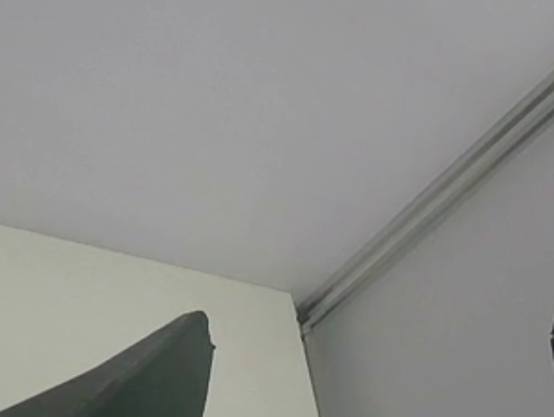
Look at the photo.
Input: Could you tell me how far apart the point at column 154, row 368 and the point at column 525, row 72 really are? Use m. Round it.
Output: Just about 0.68 metres.
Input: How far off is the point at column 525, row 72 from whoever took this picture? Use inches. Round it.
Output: It's 28 inches away.
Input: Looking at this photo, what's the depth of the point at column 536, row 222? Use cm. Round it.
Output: Around 71 centimetres.
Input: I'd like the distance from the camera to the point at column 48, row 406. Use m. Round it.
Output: Its depth is about 0.10 metres.
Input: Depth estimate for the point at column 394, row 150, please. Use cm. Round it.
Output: The depth is 77 centimetres.
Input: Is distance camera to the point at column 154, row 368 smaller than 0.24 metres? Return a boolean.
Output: True
